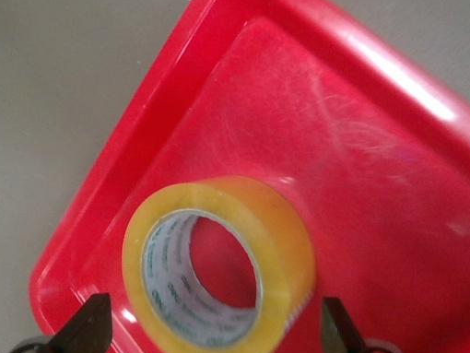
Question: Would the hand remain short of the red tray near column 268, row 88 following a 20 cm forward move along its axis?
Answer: No

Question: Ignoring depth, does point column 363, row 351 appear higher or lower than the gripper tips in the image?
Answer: Point column 363, row 351 is lower in the image.

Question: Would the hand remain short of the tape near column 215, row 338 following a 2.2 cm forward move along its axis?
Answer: Yes

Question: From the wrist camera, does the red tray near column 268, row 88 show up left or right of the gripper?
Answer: I'd say right.

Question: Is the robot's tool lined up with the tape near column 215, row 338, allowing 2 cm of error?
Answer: No

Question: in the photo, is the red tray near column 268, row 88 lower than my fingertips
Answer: No.

